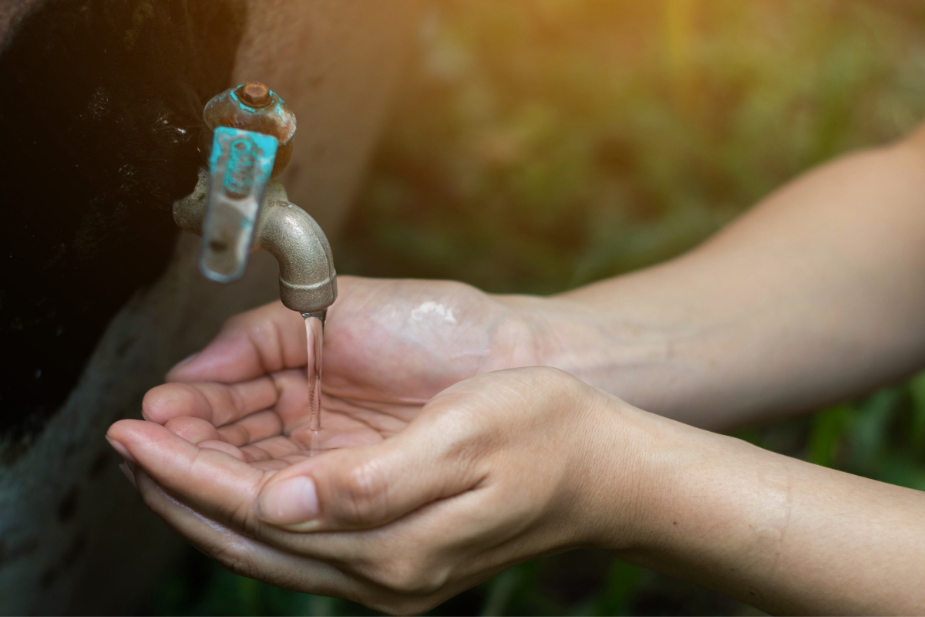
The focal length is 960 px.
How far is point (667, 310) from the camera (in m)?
0.479
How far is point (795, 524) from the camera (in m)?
0.354
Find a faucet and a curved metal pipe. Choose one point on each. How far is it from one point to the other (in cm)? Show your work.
Faucet: at (256, 200), depth: about 29.5 cm
Curved metal pipe: at (282, 244), depth: about 33.8 cm
Offset in the image plane: about 1.0 cm
Depth offset = 33.8 - 29.5 = 4.3 cm
Distance = sqrt(offset in the image plane^2 + depth offset^2) = sqrt(1.0^2 + 4.3^2) = 4.4 cm
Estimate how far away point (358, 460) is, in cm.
30.1
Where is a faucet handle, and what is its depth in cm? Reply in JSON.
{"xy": [234, 199], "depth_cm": 29.2}
